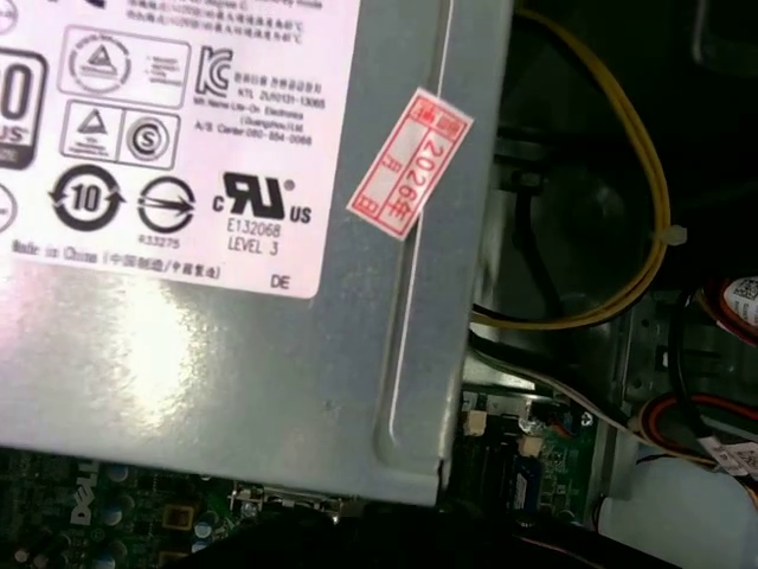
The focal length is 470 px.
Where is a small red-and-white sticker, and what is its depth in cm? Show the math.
Pixel: (396, 189)
Edge pixels: (375, 224), (446, 104)
Apparent size = √((446 - 375)² + (224 - 104)²) = 139 px
True size ≈ 1.5 cm
Distance = focal length · true size / apparent size = 470 · 1.5 / 139 = 5.1 cm
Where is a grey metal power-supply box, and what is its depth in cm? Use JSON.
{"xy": [320, 388], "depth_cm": 4.9}
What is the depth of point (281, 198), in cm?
4.9
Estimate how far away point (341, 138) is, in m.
0.049
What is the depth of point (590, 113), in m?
0.171
